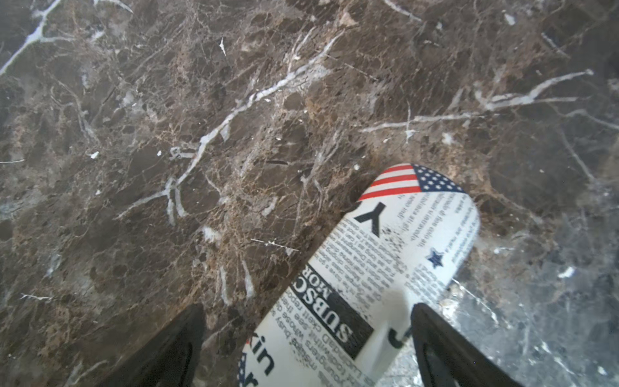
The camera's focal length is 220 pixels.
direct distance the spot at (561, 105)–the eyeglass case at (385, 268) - 18 cm
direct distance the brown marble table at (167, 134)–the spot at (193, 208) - 6 cm
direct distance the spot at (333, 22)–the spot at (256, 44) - 7 cm
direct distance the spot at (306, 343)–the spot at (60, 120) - 26 cm
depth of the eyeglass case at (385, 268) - 11 cm
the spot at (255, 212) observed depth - 16 cm
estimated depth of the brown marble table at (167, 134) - 18 cm
